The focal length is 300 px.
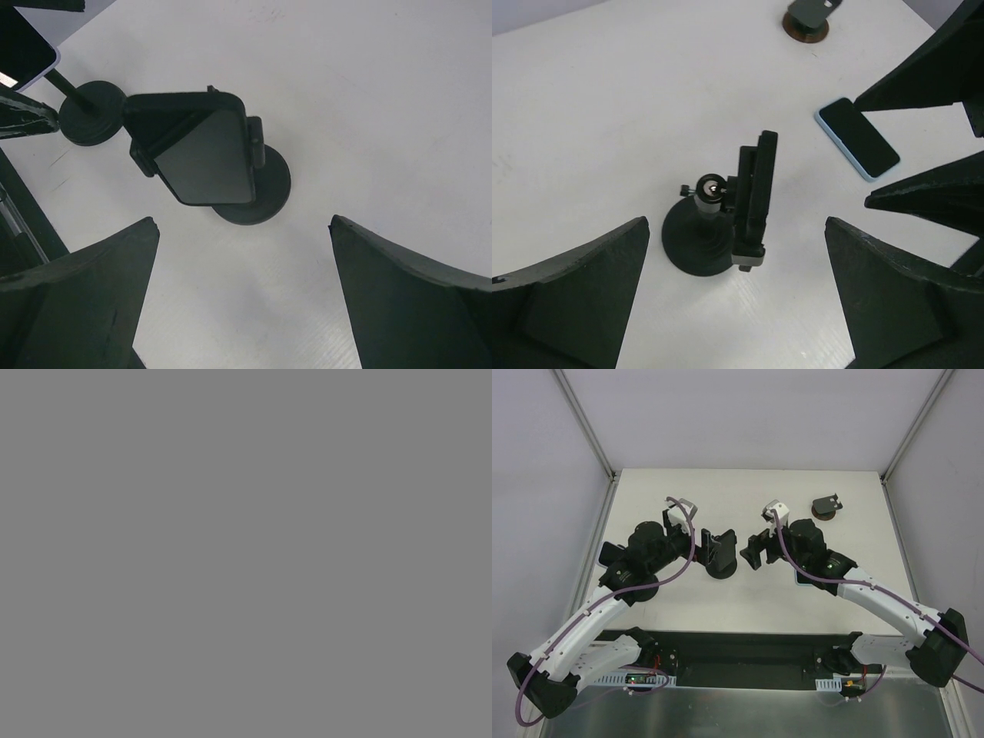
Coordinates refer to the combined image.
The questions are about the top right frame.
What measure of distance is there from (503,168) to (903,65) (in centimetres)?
47.6

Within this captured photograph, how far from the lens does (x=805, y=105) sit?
0.509 m

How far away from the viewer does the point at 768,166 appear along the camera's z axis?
200mm

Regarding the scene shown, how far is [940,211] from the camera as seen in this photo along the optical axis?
0.576 ft

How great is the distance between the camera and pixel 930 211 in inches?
7.01

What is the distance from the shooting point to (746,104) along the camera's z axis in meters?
0.493

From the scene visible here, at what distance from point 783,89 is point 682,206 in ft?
0.892

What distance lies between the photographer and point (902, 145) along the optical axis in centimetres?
50.2

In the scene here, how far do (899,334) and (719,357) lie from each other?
0.321 metres

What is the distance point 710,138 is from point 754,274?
21.0 cm

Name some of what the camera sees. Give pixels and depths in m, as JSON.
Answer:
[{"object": "phone", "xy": [857, 138], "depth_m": 0.485}]

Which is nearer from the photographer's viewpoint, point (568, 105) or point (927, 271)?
point (927, 271)

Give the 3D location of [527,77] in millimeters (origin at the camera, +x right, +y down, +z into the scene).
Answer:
(-326, -171, 459)

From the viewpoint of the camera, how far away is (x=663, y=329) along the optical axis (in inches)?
13.95

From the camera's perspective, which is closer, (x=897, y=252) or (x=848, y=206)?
(x=897, y=252)

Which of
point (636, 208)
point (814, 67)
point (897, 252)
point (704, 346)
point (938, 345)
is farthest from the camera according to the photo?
point (814, 67)

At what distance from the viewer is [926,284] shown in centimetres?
6.9

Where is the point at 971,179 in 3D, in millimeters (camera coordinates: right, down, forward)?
(117, -5, 151)
